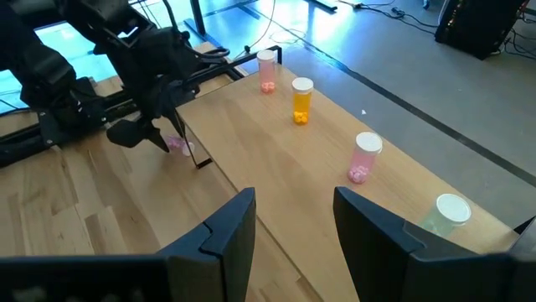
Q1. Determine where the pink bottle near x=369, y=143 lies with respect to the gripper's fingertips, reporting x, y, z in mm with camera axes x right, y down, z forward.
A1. [86, -26, 163]

